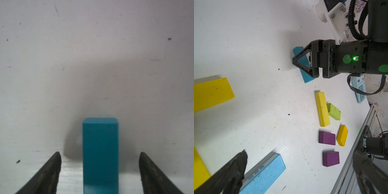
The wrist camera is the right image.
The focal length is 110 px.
Give the horizontal offset in the image from the fingertips to the yellow block near (x=200, y=96). I need it in inches. Leave out the unit. Use signs: + is right.
=> -5
wrist view, how much up or down to line the jaws with the yellow block near (x=200, y=96) (inches)? Leave out the unit. Use signs: + is down.
=> -1
would 3.7 inches of forward travel leave the gripper short of the yellow block near (x=200, y=96)
=> No.
